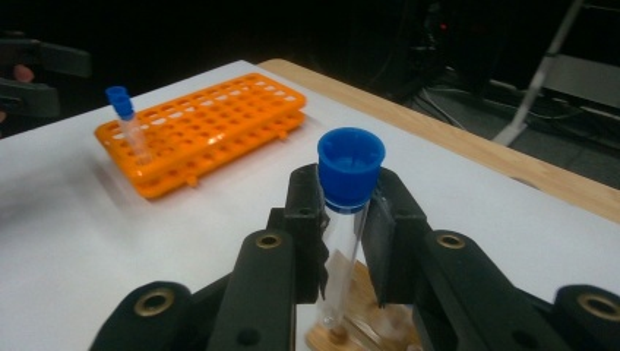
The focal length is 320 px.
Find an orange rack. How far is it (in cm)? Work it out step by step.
Position in the image: (212, 125)
Edges: (117, 165), (305, 100)
Size in pixels = sqrt((305 - 117)^2 + (165 - 100)^2) = 199 px
True size: about 23.7 cm
Depth = focal length * true size / size in pixels = 320 * 23.7 / 199 = 38.1 cm
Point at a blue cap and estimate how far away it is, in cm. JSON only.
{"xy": [351, 149], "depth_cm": 7.1}
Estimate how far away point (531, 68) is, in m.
1.77
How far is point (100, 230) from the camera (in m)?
0.32
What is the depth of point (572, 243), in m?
0.31
